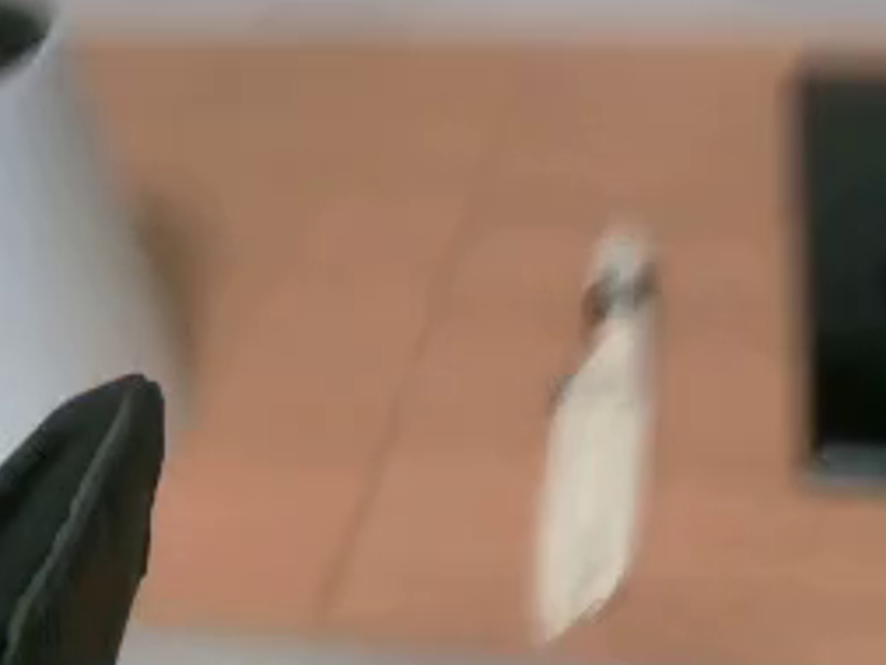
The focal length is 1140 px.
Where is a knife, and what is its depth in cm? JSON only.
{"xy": [597, 481], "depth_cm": 49.3}
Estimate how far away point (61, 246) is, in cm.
45.0
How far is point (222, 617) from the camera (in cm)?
47.0
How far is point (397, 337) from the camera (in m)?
0.59
